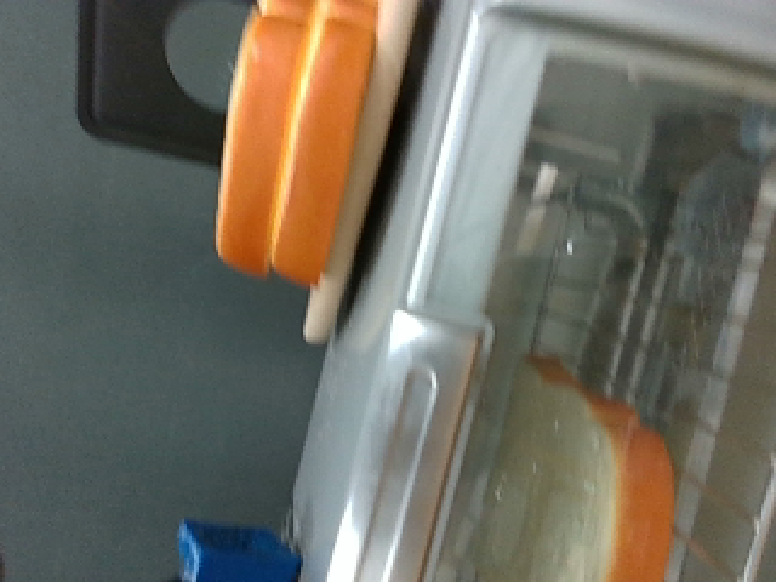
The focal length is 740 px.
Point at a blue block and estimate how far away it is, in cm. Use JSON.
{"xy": [217, 551], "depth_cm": 27.5}
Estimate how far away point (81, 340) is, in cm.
55.7
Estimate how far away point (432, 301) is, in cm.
21.3
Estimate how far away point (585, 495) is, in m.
0.273
